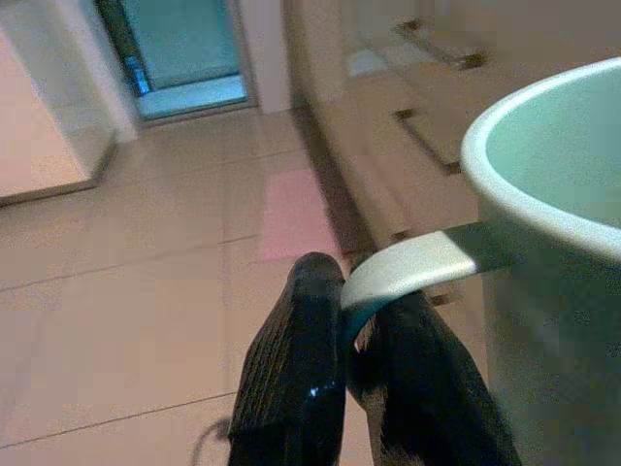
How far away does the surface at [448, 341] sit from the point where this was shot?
About 6.6 centimetres
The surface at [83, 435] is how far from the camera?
About 87.1 centimetres
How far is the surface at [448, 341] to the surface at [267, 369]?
About 3.0 centimetres
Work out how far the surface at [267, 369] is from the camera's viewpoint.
About 6.3 centimetres
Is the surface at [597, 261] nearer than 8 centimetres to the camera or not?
Yes
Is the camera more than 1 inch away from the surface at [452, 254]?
Yes
